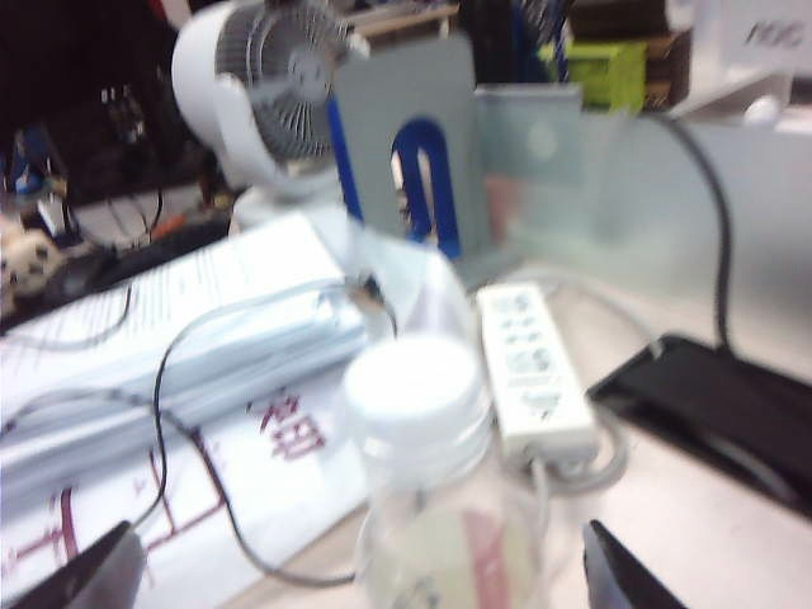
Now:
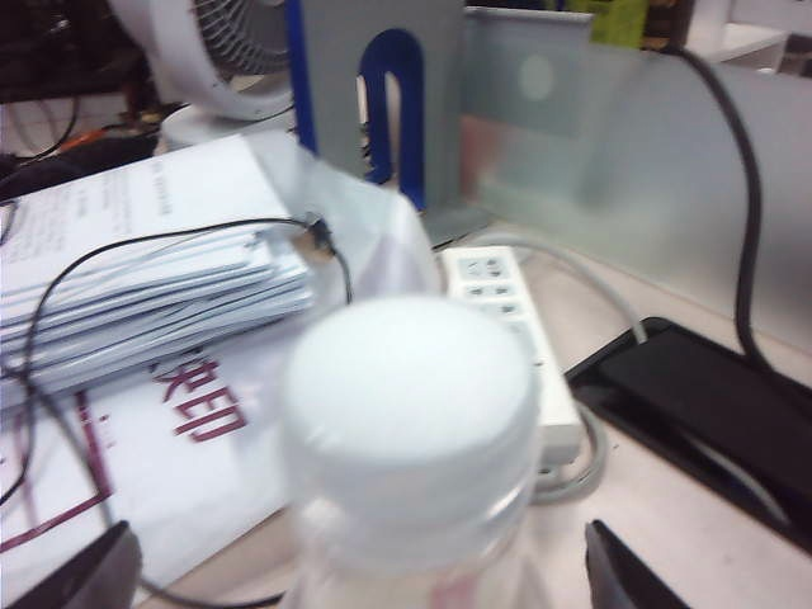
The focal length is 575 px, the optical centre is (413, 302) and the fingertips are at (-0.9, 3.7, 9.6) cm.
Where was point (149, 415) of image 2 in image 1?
[250, 443]
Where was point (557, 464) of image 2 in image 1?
[582, 459]
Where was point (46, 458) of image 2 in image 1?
[177, 479]
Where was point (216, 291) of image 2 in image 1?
[293, 343]
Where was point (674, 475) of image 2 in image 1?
[689, 465]
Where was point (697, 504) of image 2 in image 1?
[709, 487]
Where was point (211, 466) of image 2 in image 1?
[301, 477]
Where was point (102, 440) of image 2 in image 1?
[216, 464]
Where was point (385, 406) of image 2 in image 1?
[400, 394]
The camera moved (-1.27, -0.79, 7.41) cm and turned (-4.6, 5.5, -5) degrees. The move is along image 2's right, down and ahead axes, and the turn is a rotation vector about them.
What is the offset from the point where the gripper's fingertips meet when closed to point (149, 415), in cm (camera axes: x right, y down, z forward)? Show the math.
In image 1: (250, 443)
Lens distortion: small
Without the rotation = (250, 443) rotated by (4.6, -5.5, 5) degrees = (182, 381)
Shift in y = 381 - 415 = -34 px
Pixels from centre = 381 - 302 = 79 px
Depth = (focal length · move down - pixels from centre · move ahead) / shift = (575 · (-0.79) - 79 · 7.41) / (-34) = (-454.25 - 585.39) / (-34) = -1039.64 / (-34) = 30.6 cm
Right of the camera ≈ -13.9 cm
Down from the camera ≈ 6.0 cm
From the fingertips = (right, down, depth) - fingertips = (-13.9, 6.0, 30.6) - (-0.9, 3.7, 9.6) = (-13.0, 2.3, 21.0) cm
Would closing now pinch that exact spot? no
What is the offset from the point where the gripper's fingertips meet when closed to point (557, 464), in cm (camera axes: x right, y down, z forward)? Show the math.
In image 1: (582, 459)
Lens distortion: small
Without the rotation = (582, 459) rotated by (4.6, -5.5, 5) degrees = (509, 419)
Shift in x = 509 - 557 = -48 px
Pixels from centre = 509 - 413 = 96 px
Depth = (focal length · move right - pixels from centre · move ahead) / shift = (575 · (-1.27) - 96 · 7.41) / (-48) = (-730.25 - 711.36) / (-48) = -1441.61 / (-48) = 30.0 cm
Right of the camera = (x - centre x) · depth / focal length = (557 - 413) · 30.0 / 575 = 7.5 cm
Down from the camera = (y - centre y) · depth / focal length = (464 - 302) · 30.0 / 575 = 8.5 cm
From the fingertips = (right, down, depth) - fingertips = (7.5, 8.5, 30.0) - (-0.9, 3.7, 9.6) = (8.4, 4.8, 20.4) cm
Would closing now pinch that exact spot? no
